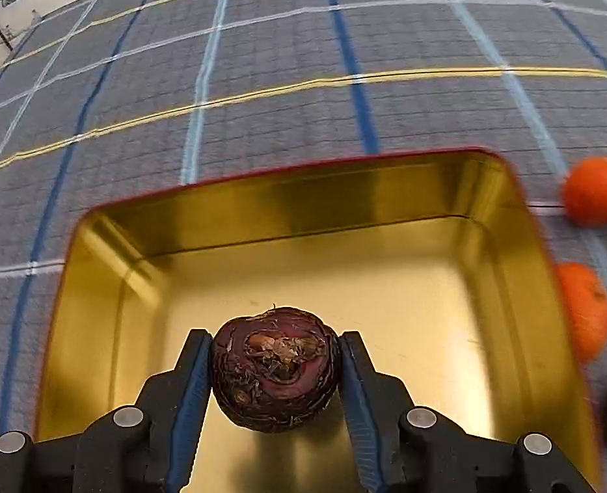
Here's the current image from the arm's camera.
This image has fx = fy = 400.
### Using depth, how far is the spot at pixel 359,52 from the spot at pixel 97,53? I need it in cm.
about 25.9 centimeters

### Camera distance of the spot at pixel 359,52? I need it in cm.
about 25.2 centimeters

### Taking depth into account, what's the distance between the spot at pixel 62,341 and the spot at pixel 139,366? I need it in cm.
about 4.3 centimeters

